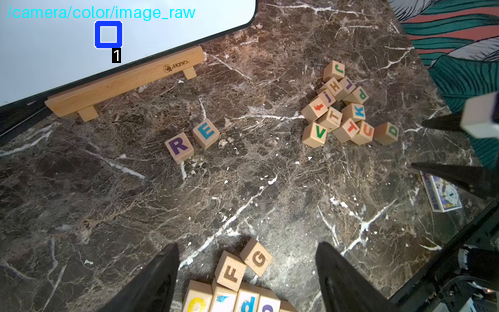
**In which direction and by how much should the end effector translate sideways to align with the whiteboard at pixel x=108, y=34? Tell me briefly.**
That's 156 mm left.

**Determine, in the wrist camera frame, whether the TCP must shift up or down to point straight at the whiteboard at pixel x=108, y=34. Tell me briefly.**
It's up.

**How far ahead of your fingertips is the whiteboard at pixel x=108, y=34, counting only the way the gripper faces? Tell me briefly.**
It's 171 mm.

